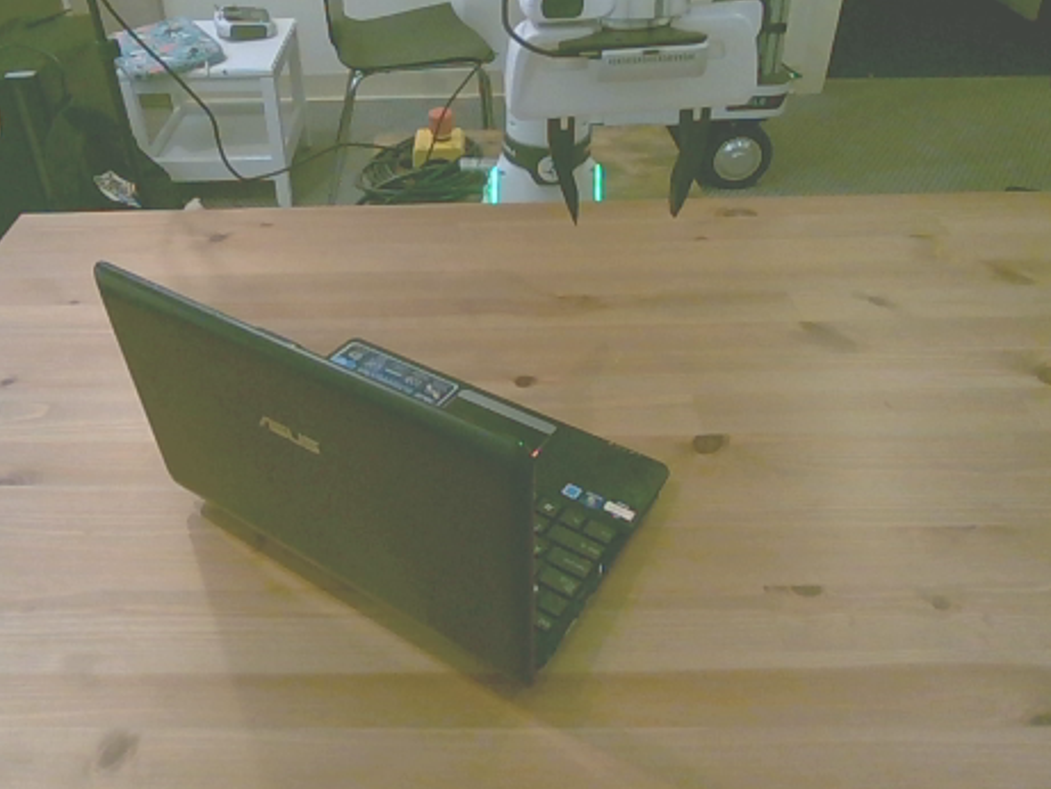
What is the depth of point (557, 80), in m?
0.694
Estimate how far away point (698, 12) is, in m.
0.671
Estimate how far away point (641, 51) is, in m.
0.685
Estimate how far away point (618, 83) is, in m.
0.694
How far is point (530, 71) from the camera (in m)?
0.690
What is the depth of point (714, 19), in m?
0.671
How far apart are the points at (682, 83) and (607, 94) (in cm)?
5.8
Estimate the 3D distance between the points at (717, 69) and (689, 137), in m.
0.059
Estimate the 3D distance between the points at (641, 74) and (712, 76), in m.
0.055
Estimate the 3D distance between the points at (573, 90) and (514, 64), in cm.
5.2
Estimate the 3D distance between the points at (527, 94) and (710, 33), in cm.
14.4
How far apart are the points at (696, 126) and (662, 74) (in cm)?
5.7
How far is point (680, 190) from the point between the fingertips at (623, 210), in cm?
5.0
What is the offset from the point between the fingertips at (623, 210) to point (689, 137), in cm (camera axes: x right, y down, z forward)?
4.4, -5.6, -4.3
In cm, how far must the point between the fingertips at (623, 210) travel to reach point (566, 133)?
9.3
